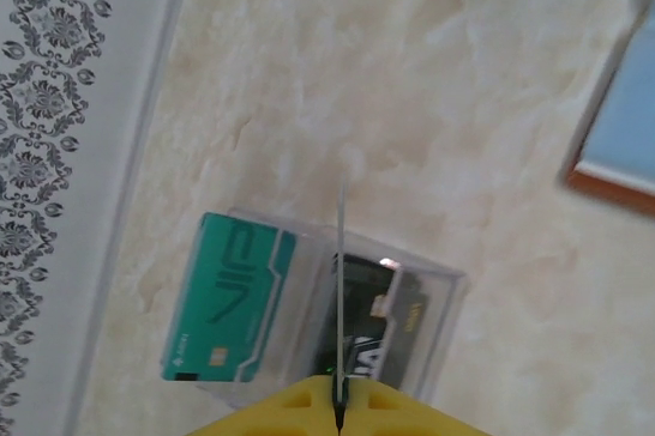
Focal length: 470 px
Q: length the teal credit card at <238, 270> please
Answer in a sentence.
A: Taking its longest dimension, the teal credit card at <238, 270> measures about 3.6 inches.
